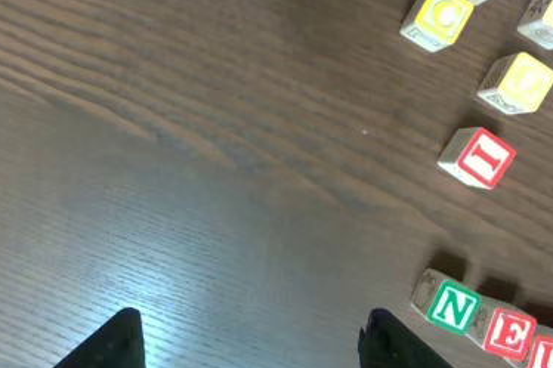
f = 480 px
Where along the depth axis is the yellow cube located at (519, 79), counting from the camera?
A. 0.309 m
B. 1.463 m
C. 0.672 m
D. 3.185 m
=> A.
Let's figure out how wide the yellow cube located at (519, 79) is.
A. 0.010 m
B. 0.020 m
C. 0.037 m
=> C.
